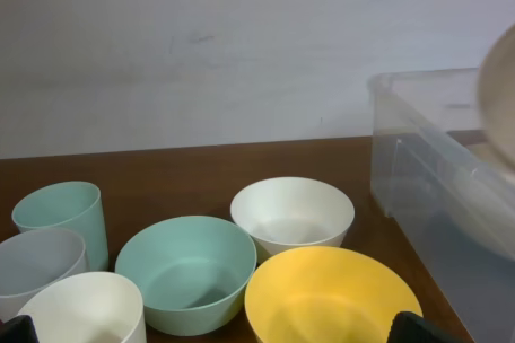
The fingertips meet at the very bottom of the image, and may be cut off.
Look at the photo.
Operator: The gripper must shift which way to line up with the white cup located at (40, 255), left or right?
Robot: left
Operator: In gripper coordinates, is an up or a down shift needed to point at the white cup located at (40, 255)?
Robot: down
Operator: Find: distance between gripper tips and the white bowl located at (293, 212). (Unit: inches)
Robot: about 13.1in
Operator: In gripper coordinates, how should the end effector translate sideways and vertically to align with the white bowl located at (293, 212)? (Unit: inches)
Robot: right by 3.3in, then down by 4.7in
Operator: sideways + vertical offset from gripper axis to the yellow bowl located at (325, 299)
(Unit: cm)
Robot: right by 9.3cm, then down by 14.0cm
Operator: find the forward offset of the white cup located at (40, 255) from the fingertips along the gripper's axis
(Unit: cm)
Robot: about 17.8cm
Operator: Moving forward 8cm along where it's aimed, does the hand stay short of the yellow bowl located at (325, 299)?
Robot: yes
